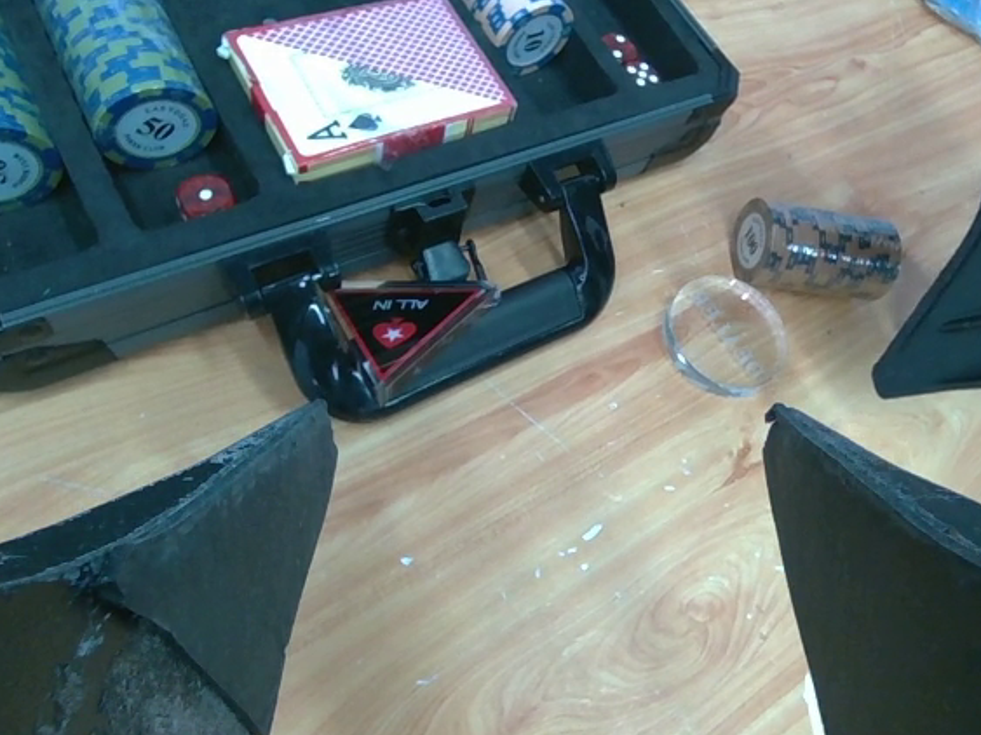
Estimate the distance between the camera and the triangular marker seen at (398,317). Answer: About 27.1 cm.
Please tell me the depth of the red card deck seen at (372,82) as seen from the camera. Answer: Estimated at 28.0 cm.
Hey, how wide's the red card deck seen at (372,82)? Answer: I'd put it at 9.0 cm.
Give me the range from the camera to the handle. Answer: 30.1 cm.
